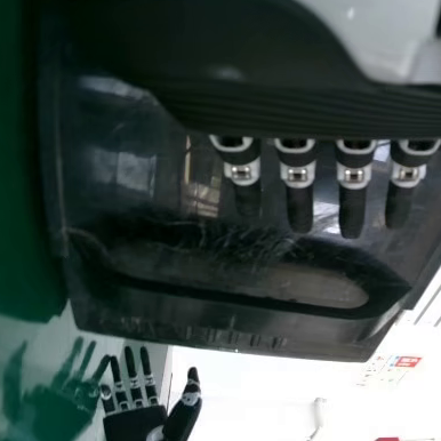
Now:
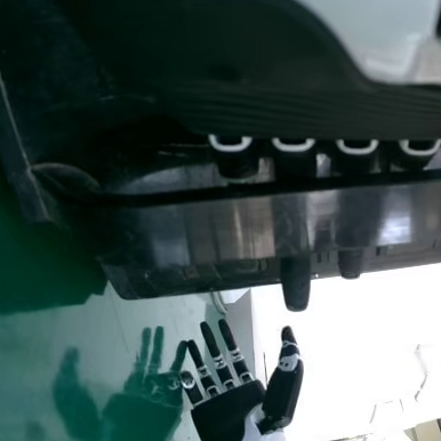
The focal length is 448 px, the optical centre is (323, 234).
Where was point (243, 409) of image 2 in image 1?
[147, 427]
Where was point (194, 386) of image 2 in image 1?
[110, 398]
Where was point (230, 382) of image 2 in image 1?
[139, 401]
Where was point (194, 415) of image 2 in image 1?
[105, 423]
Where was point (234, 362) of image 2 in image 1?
[146, 386]
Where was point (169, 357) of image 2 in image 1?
[93, 366]
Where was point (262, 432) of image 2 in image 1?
out of view
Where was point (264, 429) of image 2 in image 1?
out of view
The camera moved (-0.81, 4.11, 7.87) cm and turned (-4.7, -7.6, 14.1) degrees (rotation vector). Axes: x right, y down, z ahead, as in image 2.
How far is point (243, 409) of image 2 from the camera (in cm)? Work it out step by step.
Match in image 1: (147, 427)
Lens distortion: too large to triangulate
Estimated depth ≈ 36.8 cm
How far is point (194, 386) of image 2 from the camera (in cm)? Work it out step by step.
Match in image 1: (110, 398)
Lens distortion: too large to triangulate
Estimated depth ≈ 38.1 cm
